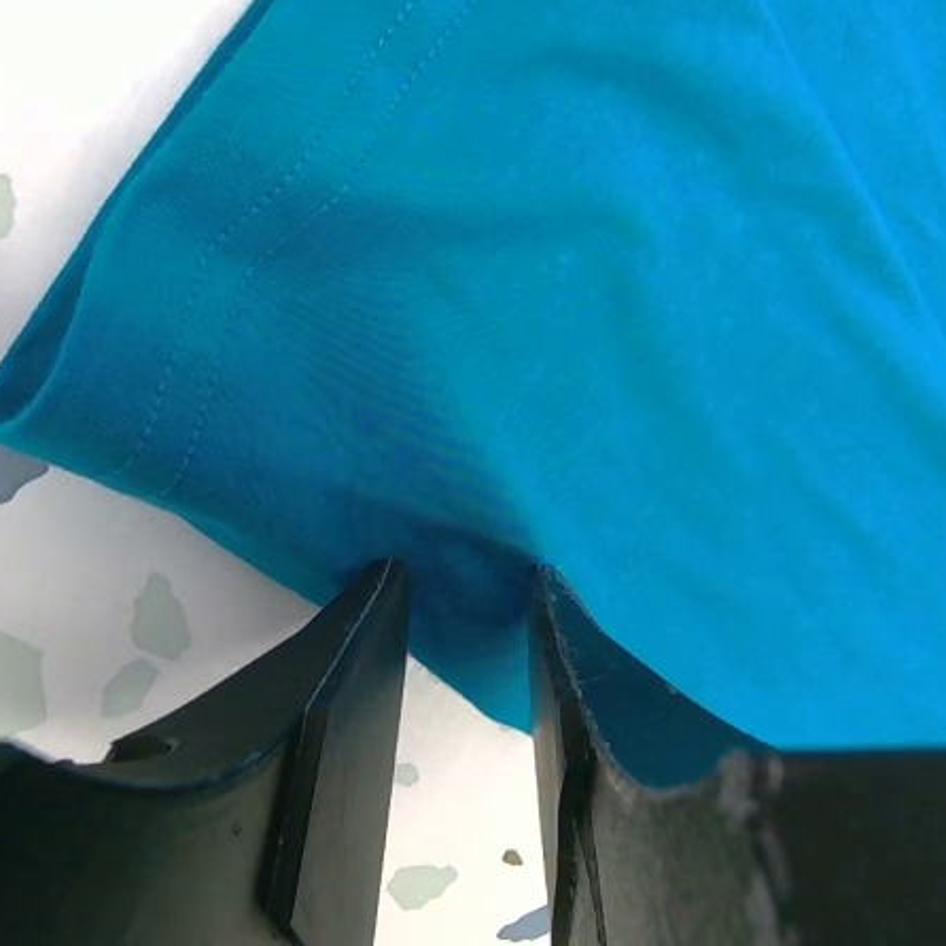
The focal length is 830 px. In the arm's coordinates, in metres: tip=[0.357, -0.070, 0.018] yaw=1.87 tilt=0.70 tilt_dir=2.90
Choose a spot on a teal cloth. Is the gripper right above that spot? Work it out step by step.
Teal cloth: at (715, 272)
Where the gripper would land: (450, 564)
Offset right in the picture ≈ 0.057 m
Offset up in the picture ≈ 0.053 m
Picture right, in the arm's axes = (cos(yaw), sin(yaw)) = (cos(1.87), sin(1.87)) = (-0.295, 0.956)
Picture up, in the arm's axes = (-sin(yaw), cos(yaw)) = (-0.956, -0.295)
Move = offset right · picture right + offset up · picture up = 0.057 · (-0.295, 0.956) + 0.053 · (-0.956, -0.295) = (-0.067, 0.039) m
Target = tip + move = (0.357, -0.070) + (-0.067, 0.039) = (0.290, -0.031) m
Distance to move = √((-0.067)² + 0.039²) = 0.078 m
Lined up (within 0.02 m)? 0.078 ≥ 0.02, so no
